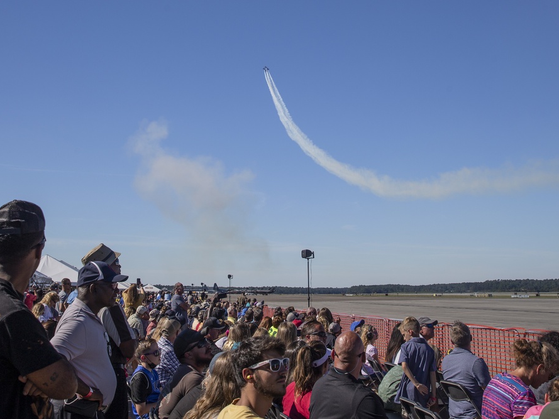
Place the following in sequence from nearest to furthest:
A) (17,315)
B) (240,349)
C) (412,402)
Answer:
(17,315) → (240,349) → (412,402)

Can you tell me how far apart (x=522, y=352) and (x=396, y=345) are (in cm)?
327

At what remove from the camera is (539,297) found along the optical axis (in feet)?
239

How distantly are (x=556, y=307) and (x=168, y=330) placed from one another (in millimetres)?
42240

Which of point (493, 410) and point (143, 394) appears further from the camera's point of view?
point (143, 394)

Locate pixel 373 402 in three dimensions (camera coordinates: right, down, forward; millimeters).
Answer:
(664, 1372, 3410)

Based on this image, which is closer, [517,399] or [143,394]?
[517,399]

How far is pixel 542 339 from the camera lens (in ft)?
15.5

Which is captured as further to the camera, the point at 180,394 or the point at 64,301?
the point at 64,301

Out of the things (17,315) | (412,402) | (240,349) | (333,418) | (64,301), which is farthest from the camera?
(64,301)

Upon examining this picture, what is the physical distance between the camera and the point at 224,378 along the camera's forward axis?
2.86 metres

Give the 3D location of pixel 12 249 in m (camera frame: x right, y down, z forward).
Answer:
(-1.10, 0.16, 2.02)

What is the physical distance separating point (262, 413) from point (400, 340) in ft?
16.8

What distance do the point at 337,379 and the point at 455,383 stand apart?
2355mm

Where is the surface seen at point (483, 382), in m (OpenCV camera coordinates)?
(2.32, 1.97, 5.45)

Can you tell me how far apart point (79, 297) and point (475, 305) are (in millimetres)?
46868

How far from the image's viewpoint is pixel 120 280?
3550 mm

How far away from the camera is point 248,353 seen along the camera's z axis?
281 centimetres

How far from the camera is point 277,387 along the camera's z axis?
108 inches

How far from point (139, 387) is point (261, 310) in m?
7.11

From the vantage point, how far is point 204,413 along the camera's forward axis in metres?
2.88

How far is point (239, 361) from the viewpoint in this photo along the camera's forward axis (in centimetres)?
280

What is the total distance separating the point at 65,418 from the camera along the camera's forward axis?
9.81ft
